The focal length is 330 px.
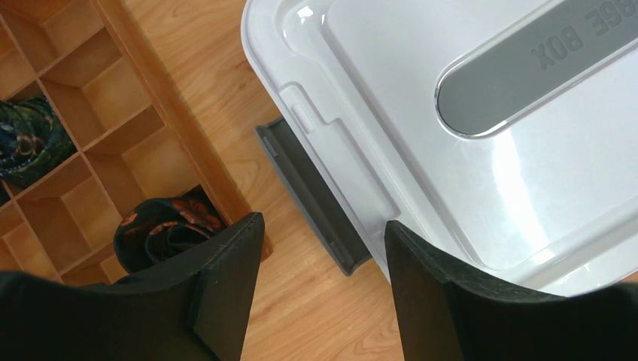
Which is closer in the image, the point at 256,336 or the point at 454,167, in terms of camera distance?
the point at 454,167

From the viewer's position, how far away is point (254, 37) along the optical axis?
0.163m

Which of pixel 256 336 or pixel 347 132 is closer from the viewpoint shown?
pixel 347 132

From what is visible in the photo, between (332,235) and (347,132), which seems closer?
(347,132)

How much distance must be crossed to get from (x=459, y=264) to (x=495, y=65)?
0.337 feet

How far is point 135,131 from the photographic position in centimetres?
31.2

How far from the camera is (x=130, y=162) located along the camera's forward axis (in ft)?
1.108

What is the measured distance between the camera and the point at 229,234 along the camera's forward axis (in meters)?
0.116

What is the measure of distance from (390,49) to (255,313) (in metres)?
0.282

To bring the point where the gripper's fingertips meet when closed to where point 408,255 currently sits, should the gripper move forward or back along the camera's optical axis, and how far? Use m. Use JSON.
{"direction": "back", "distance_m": 0.043}

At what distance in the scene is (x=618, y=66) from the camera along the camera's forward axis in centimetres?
14.3

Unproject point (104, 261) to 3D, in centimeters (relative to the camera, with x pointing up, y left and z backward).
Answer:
(-8.2, 23.4, -34.2)

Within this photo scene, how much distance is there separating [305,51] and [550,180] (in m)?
0.129

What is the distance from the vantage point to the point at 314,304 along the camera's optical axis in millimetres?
321

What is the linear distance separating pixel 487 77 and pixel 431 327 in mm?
117

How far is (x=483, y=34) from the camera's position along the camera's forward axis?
0.148 m

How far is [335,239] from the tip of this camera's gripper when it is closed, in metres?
0.035

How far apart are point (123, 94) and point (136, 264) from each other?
183mm

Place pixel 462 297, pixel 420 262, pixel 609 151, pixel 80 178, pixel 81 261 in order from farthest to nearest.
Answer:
1. pixel 80 178
2. pixel 81 261
3. pixel 609 151
4. pixel 420 262
5. pixel 462 297

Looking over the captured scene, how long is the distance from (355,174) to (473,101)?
0.208 feet

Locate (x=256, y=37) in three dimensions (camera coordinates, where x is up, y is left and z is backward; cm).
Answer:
(7.3, 3.4, -16.2)

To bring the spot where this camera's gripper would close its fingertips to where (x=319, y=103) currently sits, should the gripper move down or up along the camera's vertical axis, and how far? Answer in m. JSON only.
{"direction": "up", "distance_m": 0.058}

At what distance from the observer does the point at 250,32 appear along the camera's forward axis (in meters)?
0.163

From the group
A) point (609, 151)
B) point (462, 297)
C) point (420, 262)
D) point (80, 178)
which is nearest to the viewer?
point (462, 297)

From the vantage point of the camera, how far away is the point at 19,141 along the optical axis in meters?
0.279

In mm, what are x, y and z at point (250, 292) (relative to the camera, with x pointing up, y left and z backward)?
(-43, 29, -129)

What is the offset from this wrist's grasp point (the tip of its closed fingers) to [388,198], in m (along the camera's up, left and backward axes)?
(0.011, -0.031, -0.005)
